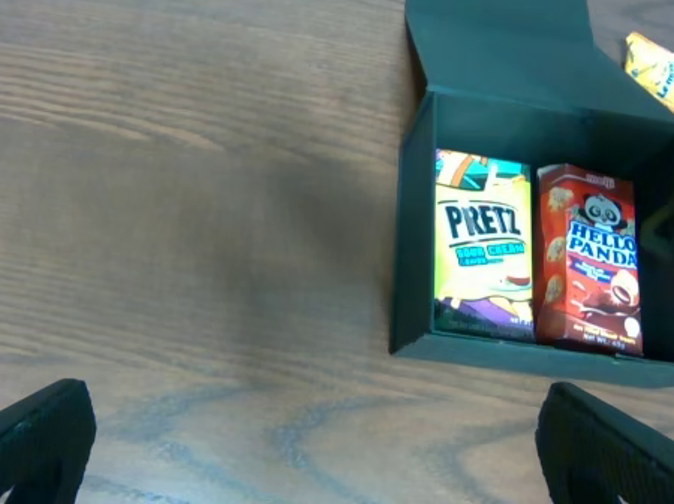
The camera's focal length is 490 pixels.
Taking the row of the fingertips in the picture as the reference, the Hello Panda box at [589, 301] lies above it.
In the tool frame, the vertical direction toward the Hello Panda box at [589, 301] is down.
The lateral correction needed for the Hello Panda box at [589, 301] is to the right.
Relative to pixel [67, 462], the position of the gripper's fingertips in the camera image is higher.
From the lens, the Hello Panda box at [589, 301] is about 33 cm away.
